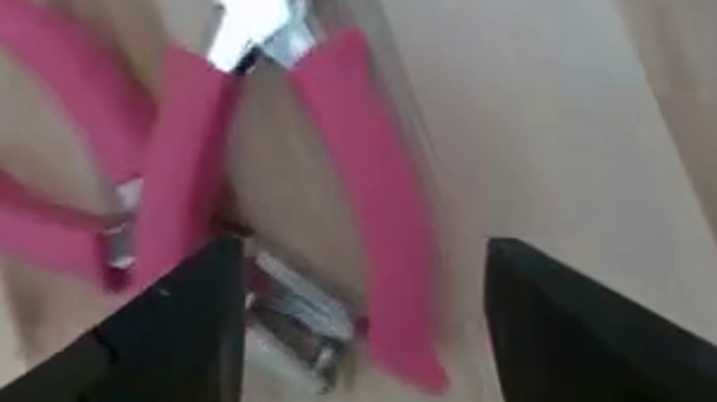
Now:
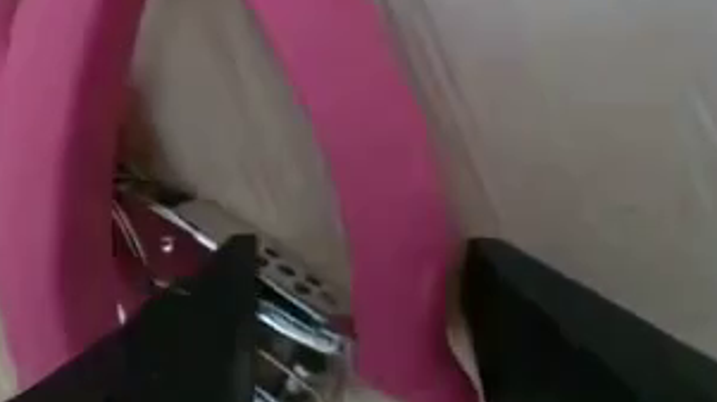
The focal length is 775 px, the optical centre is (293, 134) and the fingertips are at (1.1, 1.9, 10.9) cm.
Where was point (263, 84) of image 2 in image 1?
[307, 158]
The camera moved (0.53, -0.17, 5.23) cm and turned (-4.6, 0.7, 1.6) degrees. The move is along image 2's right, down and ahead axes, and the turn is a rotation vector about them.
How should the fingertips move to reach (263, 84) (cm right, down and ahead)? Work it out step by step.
Same point in image 1: (307, 158)
Lens distortion: small
Corrected for the turn = (307, 158) rotated by (4.6, -0.7, -1.6) degrees = (297, 95)
Parallax in x = 297 - 263 = 34 px
Pixels from centre = 297 - 293 = 4 px
Depth = (focal length · move right - pixels from centre · move ahead) / parallax = (775 · 0.53 - 4 · 5.23) / 34 = (410.75 - 20.92) / 34 = 389.83 / 34 = 11.5 cm
Right of the camera = (x - centre x) · depth / focal length = (263 - 293) · 11.5 / 775 = -0.4 cm
Down from the camera = (y - centre y) · depth / focal length = (84 - 134) · 11.5 / 775 = -0.7 cm
From the fingertips = (right, down, depth) - fingertips = (-0.4, -0.7, 11.5) - (1.1, 1.9, 10.9) = (-1.5, -2.6, 0.6) cm
Between the fingers? no
